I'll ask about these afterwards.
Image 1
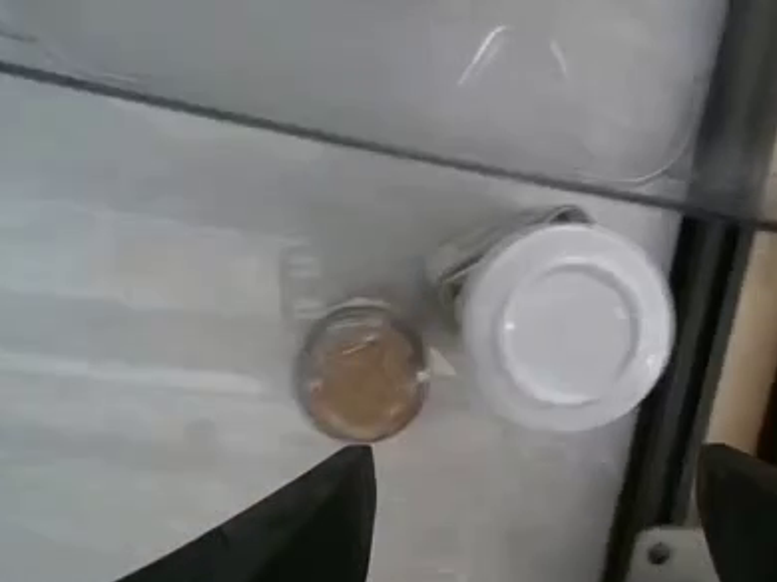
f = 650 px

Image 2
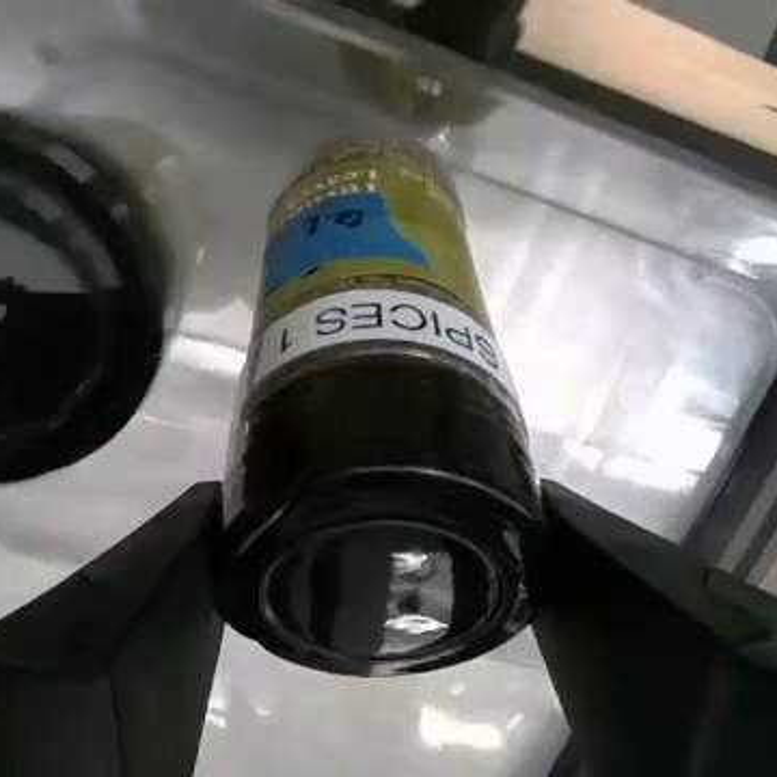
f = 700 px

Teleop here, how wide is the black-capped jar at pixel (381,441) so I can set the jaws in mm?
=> 39 mm
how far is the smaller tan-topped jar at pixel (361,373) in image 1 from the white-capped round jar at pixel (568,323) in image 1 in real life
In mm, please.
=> 72 mm
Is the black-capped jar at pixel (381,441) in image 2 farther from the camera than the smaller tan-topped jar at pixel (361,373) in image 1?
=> no
